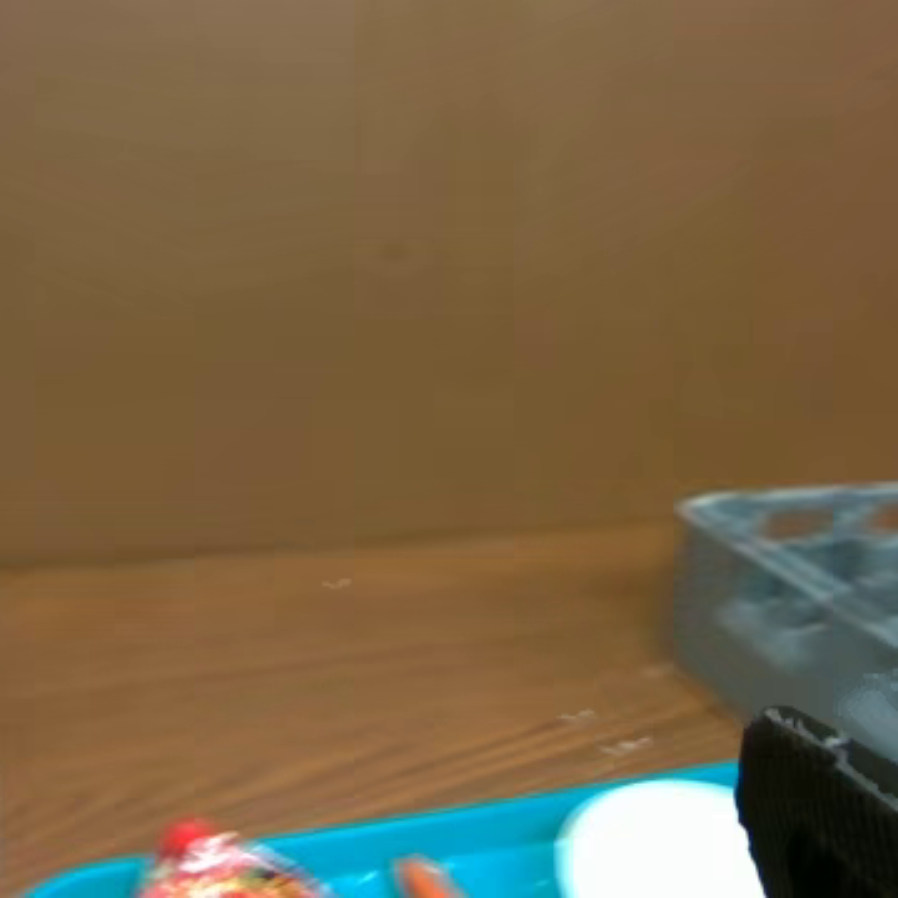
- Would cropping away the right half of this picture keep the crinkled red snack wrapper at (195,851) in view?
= yes
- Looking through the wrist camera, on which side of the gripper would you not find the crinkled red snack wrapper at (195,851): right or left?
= right
